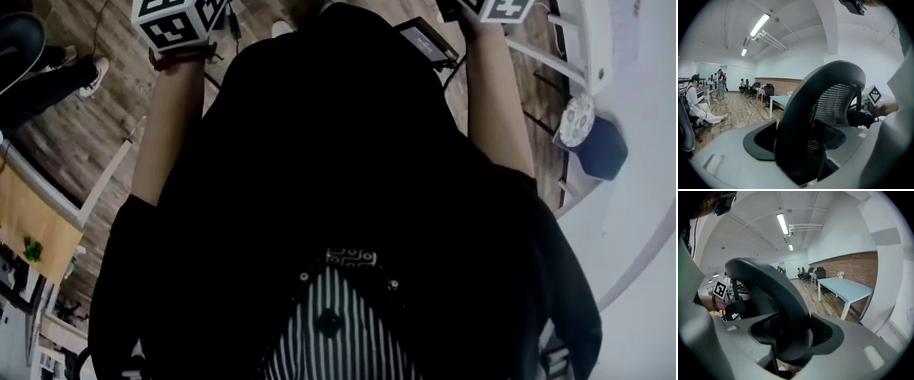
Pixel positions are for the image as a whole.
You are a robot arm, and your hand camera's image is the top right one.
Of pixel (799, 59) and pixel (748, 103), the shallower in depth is pixel (799, 59).
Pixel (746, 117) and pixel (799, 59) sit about 2.7 m from each other.
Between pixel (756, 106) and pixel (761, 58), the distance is 4.0 m.
